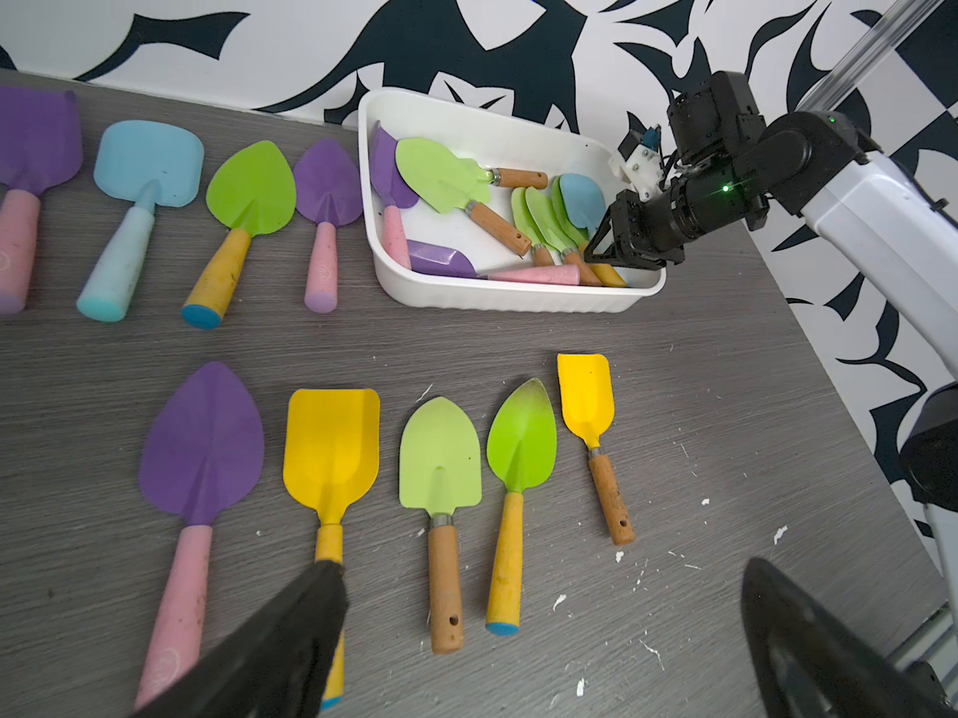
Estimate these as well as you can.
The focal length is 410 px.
Query: To drag the yellow shovel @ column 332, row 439 across to the pink handle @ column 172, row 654, does it go up or down in the image? Format: JSON
Result: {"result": "down"}
Query: Reply with right or left: which side of the pink handle is the yellow shovel on in the image? Format: JSON
Result: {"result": "right"}
